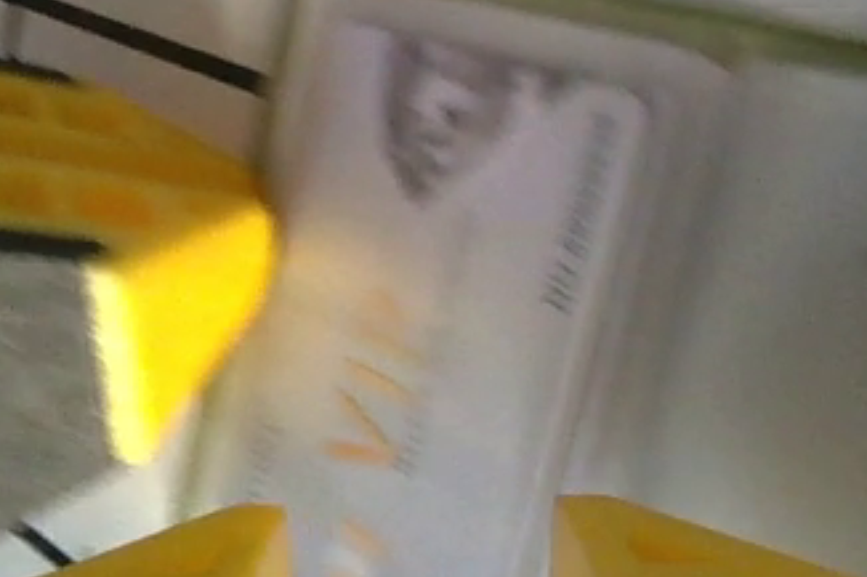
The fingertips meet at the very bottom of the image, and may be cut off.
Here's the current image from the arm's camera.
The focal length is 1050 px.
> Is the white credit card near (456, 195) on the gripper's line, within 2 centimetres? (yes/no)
yes
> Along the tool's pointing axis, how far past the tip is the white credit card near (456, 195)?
I'd say 0.06 metres.
